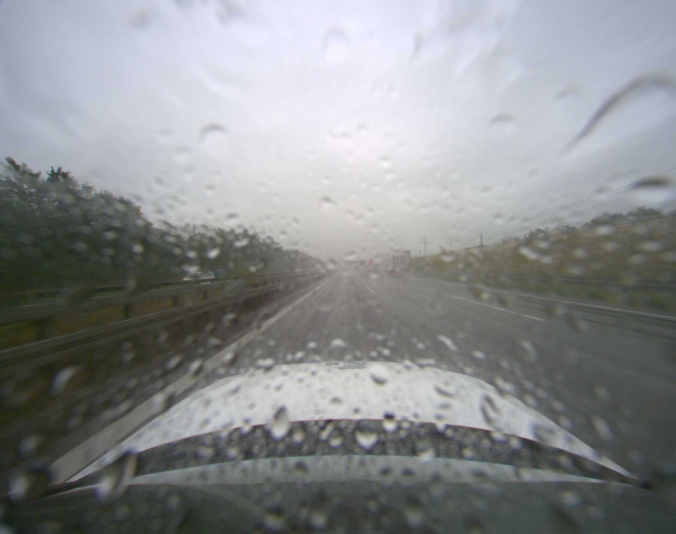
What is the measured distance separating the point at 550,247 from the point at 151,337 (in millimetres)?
29783

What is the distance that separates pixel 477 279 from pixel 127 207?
148 ft

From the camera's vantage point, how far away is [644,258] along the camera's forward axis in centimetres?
1460

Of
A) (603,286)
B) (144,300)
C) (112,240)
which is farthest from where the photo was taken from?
(112,240)

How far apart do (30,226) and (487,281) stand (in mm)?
41712

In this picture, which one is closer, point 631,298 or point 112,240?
point 631,298

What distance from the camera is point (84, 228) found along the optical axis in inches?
1146

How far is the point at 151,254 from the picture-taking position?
37.8 meters

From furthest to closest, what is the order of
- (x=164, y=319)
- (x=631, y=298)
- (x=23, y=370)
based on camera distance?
1. (x=631, y=298)
2. (x=164, y=319)
3. (x=23, y=370)

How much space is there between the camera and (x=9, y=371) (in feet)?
9.20

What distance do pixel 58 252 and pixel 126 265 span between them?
855 centimetres

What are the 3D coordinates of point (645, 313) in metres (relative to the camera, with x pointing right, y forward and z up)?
(9.35, 7.80, -1.45)

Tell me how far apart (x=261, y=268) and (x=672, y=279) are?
17.1 meters

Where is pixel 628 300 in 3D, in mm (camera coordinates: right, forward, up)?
(12292, 10893, -1503)

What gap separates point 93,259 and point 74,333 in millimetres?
38805

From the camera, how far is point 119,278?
32253 mm

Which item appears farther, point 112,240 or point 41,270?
point 112,240

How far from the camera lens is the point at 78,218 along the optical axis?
28.6 meters

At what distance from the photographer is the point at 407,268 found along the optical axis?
122ft

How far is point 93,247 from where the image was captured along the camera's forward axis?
32795mm

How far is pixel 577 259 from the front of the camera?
19.0m

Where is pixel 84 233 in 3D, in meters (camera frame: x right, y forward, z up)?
(-29.34, 28.77, 3.57)

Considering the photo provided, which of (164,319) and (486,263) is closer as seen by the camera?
(164,319)
